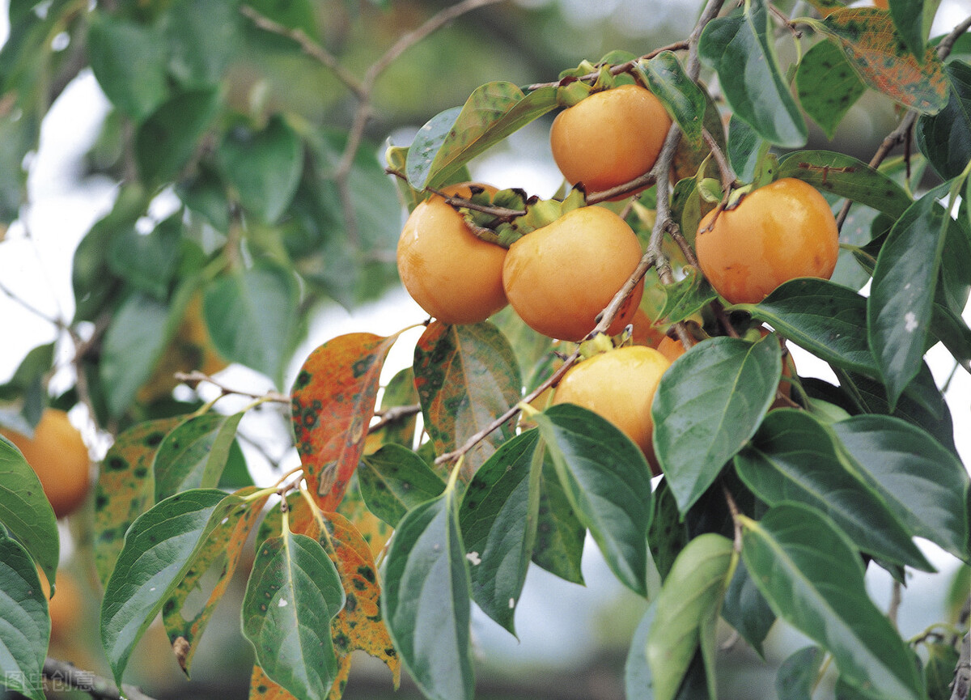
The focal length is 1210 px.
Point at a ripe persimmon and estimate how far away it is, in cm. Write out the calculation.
Location: (768, 241)
Edges: (701, 269), (832, 214)
Size in pixels = √((832 - 701)² + (269 - 214)²) = 142 px
Actual size ≈ 6.5 cm
Depth = focal length · actual size / size in pixels = 1210 · 6.5 / 142 = 55.4 cm
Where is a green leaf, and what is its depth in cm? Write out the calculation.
Location: (906, 293)
Edges: (890, 406), (926, 194)
Size in pixels = √((926 - 890)² + (406 - 194)²) = 215 px
Actual size ≈ 9.1 cm
Depth = focal length · actual size / size in pixels = 1210 · 9.1 / 215 = 51.2 cm
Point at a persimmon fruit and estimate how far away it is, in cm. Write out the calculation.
Location: (573, 273)
Edges: (515, 311), (634, 233)
Size in pixels = √((634 - 515)² + (311 - 233)²) = 142 px
Actual size ≈ 6.7 cm
Depth = focal length · actual size / size in pixels = 1210 · 6.7 / 142 = 57.1 cm
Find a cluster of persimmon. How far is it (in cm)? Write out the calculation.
Location: (611, 256)
Edges: (401, 278), (836, 232)
Size in pixels = √((836 - 401)² + (278 - 232)²) = 437 px
Actual size ≈ 20.7 cm
Depth = focal length · actual size / size in pixels = 1210 · 20.7 / 437 = 57.3 cm
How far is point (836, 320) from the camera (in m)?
0.53
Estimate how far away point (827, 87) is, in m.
0.69
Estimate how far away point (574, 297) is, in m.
0.57
